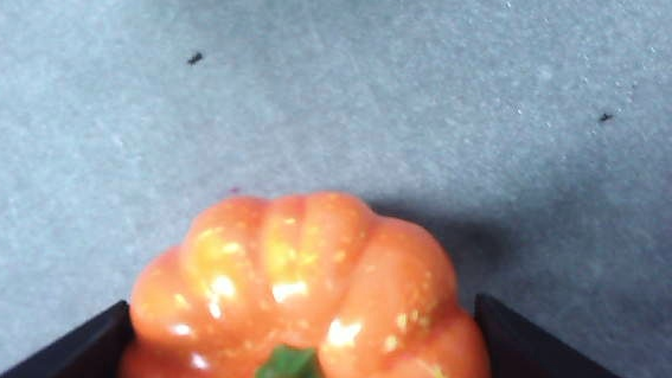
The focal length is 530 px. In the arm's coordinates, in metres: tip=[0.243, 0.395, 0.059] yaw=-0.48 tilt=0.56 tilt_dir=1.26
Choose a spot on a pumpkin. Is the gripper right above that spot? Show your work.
Pumpkin: pixel (306, 338)
Going straight down, the gripper lands at: (306, 316)
Gap right in the picture: about 0.003 m
Gap up in the picture: about -0.003 m
Picture right, in the arm's axes = (cos(yaw), sin(yaw)) = (cos(-0.48), sin(-0.48)) = (0.887, -0.462)
Picture up, in the arm's axes = (-sin(yaw), cos(yaw)) = (0.462, 0.887)
Move = gap right * picture right + gap up * picture up = 0.003 * (0.887, -0.462) + (-0.003) * (0.462, 0.887) = (0.001, -0.004) m
Goal = tip + move = (0.243, 0.395) + (0.001, -0.004) = (0.244, 0.391) m
Length of the move = sqrt(0.001^2 + (-0.004)^2) = 0.004 m
Lined up (within 0.02 m)? 0.004 < 0.02, so yes
